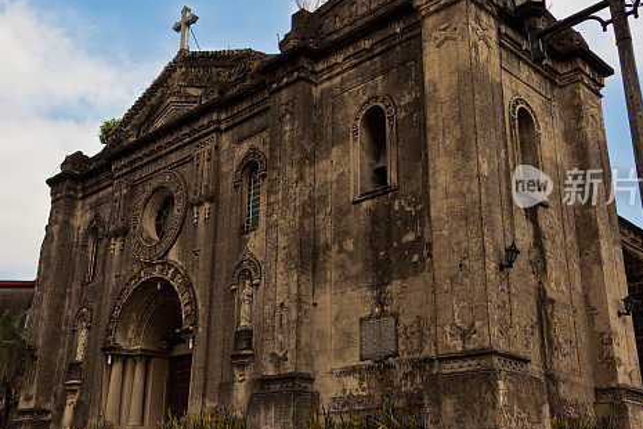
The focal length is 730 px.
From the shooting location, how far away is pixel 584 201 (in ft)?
49.2

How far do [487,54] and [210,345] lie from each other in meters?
8.06

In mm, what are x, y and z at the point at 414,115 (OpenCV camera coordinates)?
(1697, -1830, 13672)

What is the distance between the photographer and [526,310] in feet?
40.6

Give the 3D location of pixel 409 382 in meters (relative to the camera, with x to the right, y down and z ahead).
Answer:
(1.41, 2.69, 12.08)

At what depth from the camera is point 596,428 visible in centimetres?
1330

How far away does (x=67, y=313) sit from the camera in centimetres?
1991

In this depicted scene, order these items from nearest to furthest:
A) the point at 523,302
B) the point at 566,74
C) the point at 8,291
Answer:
the point at 523,302, the point at 566,74, the point at 8,291

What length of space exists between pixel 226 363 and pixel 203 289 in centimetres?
191

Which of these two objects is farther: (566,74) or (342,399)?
(566,74)

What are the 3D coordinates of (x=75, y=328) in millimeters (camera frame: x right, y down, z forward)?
(-6610, 3065, 19418)

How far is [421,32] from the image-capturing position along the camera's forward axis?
13.8 meters

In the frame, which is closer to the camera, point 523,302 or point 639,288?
point 523,302

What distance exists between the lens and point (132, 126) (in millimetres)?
20839

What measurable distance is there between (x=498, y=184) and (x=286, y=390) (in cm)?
506

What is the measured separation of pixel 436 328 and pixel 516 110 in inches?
191

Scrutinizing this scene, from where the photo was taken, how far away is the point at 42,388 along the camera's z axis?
19.2m

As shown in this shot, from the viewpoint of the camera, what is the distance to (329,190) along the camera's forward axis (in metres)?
14.6

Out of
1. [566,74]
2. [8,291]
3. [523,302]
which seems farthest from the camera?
[8,291]

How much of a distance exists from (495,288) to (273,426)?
456 cm

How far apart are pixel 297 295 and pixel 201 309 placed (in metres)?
3.28

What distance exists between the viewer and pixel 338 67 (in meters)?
15.4

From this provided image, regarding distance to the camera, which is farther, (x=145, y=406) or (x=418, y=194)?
(x=145, y=406)
